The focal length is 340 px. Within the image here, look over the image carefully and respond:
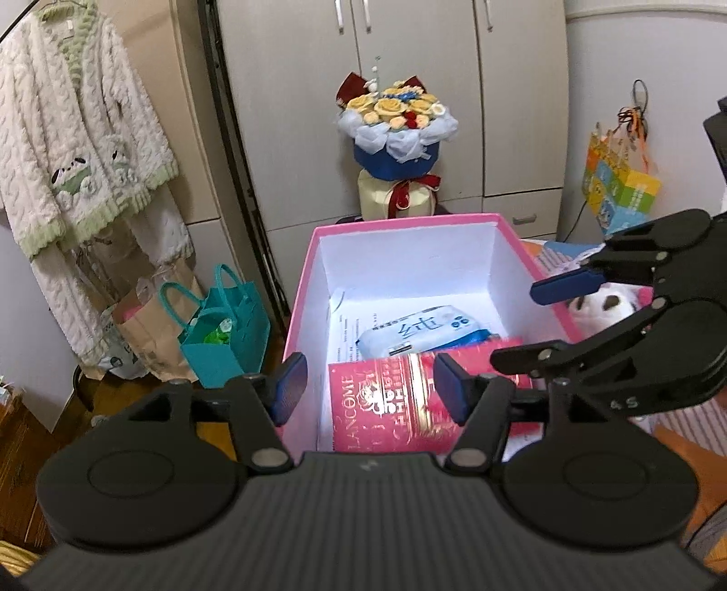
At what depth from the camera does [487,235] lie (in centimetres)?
36.7

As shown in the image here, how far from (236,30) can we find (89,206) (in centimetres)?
58.9

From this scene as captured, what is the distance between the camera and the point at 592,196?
0.809m

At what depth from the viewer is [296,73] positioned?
0.778 m

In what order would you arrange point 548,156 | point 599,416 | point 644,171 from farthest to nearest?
point 548,156 → point 644,171 → point 599,416

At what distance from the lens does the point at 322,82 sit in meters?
0.805

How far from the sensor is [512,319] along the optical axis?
33.6 cm

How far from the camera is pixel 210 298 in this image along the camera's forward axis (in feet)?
3.337

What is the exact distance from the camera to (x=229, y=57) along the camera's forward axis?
715 millimetres

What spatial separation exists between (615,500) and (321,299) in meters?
0.336

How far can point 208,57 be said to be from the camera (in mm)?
835

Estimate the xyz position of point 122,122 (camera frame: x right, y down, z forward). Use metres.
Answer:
(-0.695, -0.450, 0.700)

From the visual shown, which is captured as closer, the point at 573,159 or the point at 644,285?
the point at 644,285

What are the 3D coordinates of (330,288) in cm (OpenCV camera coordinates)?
(-4.5, 1.0, 41.1)

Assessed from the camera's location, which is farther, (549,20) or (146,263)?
(146,263)

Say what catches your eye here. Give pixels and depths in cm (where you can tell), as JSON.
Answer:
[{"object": "pink box", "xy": [536, 273]}, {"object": "plush toy", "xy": [600, 307], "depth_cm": 28.1}, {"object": "tissue pack", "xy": [423, 334], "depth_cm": 31.6}, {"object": "pink folded bag", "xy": [409, 403]}]

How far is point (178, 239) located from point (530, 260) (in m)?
1.105

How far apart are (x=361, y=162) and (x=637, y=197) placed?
2.284ft
